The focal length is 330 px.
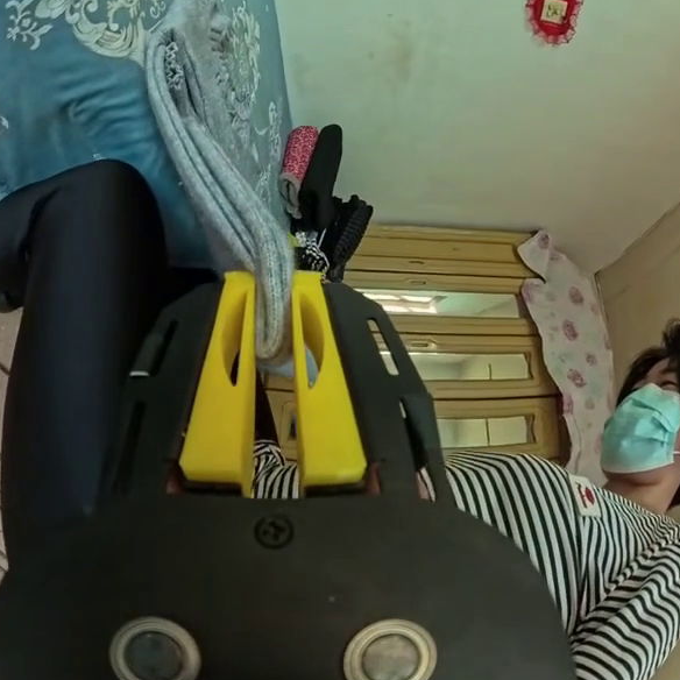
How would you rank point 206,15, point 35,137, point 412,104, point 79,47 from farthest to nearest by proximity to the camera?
point 412,104
point 206,15
point 35,137
point 79,47

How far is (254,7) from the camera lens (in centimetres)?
60.4

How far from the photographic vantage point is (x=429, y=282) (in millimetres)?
2173

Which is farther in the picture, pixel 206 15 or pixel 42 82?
pixel 206 15

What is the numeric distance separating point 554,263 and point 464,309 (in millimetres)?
856

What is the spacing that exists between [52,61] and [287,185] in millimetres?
1134

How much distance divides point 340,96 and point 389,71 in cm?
26.4

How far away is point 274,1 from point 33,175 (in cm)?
113.9

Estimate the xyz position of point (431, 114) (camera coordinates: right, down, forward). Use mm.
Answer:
(510, -1082, 1365)

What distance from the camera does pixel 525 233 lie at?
7.527 ft

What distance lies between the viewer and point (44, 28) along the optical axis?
4.66 inches

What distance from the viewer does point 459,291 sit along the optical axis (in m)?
2.160

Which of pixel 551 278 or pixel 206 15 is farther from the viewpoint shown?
pixel 551 278

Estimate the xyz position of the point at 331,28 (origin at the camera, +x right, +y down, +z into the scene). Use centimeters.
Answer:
(3.3, -121.3, 91.8)

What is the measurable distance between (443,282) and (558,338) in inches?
36.03

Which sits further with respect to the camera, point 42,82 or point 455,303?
point 455,303

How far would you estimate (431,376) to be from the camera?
208.4 centimetres

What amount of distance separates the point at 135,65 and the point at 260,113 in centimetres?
72.3

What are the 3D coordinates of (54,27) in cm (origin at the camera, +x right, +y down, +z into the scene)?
(-25.1, -28.3, 12.4)

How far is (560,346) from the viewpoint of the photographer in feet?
6.635

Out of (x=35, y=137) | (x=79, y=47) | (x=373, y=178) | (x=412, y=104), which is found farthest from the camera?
(x=373, y=178)

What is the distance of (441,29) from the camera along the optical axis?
0.913 metres

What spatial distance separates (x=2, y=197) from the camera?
0.998 feet
